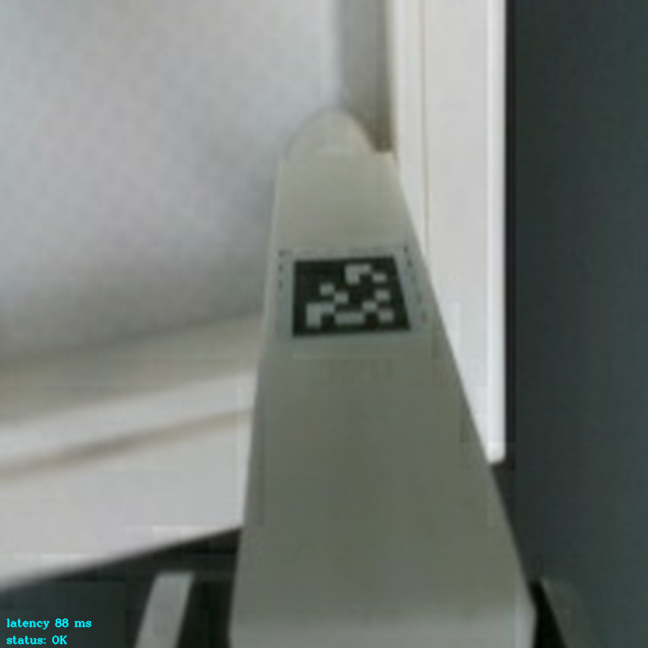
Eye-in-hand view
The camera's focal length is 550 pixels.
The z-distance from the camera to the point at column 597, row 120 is 18 centimetres.
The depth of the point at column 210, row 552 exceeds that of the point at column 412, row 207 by 5 centimetres.
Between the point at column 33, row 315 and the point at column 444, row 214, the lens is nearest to the point at column 444, row 214.
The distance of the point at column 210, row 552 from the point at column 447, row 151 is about 12 centimetres.
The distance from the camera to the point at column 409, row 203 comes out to 16 centimetres.
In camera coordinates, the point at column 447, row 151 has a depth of 16 centimetres.
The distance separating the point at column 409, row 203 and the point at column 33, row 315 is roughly 13 centimetres.
